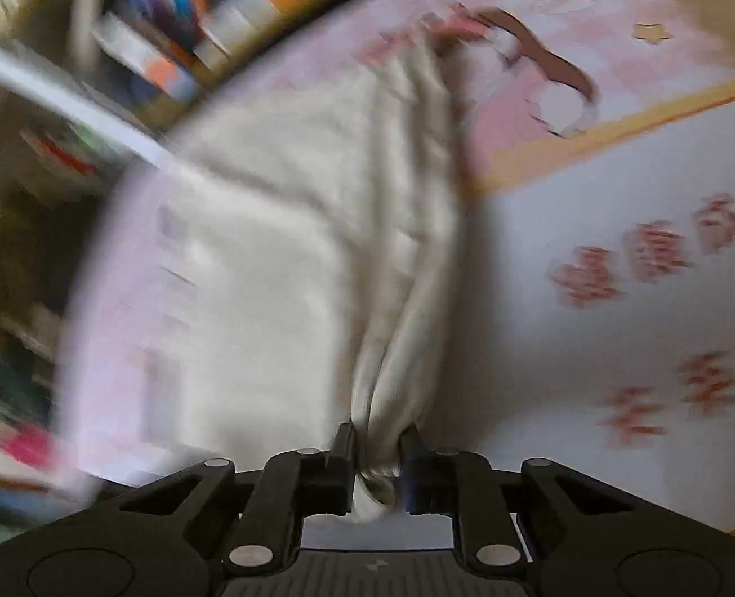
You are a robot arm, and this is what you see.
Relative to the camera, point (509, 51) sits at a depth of 22.5cm.
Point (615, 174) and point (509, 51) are 12.0cm apart.
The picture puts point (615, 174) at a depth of 16.4cm.
